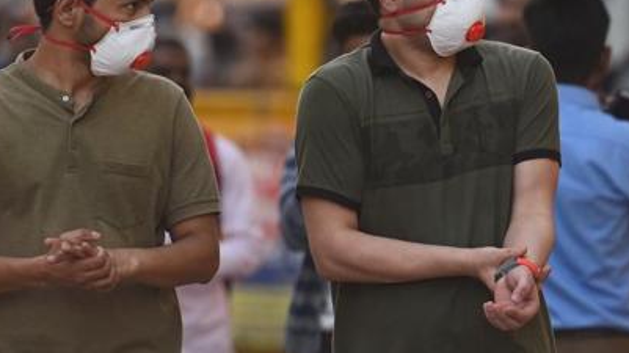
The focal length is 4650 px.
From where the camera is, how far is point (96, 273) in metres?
10.1

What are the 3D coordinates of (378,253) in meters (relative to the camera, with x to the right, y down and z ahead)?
(0.14, 0.17, 10.04)

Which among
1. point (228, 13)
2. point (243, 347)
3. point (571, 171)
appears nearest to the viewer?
point (571, 171)

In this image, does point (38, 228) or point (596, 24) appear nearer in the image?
point (38, 228)

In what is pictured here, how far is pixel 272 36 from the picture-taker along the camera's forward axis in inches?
1722

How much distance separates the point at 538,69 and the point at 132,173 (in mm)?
948

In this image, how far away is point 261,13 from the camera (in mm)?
56044

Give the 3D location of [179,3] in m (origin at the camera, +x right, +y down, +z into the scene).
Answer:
(-1.75, -2.23, 60.24)

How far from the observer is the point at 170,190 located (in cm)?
1065

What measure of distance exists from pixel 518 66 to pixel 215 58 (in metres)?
43.7

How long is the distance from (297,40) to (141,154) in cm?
2650

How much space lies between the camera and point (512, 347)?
33.6 feet

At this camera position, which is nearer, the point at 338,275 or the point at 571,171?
the point at 338,275

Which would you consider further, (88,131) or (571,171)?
(571,171)

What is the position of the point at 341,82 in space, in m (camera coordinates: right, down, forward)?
(0.06, -0.21, 10.35)

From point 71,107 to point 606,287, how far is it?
2.36 m

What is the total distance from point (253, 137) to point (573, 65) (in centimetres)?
1425

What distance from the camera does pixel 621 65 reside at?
32.9 meters

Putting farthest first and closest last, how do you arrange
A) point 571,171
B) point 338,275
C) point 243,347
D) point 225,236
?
point 243,347
point 225,236
point 571,171
point 338,275

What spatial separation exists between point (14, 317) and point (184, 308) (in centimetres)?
413

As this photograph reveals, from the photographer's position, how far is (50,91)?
1047 centimetres

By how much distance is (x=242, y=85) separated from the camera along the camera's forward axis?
40.4 m

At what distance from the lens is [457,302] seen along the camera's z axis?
33.3ft
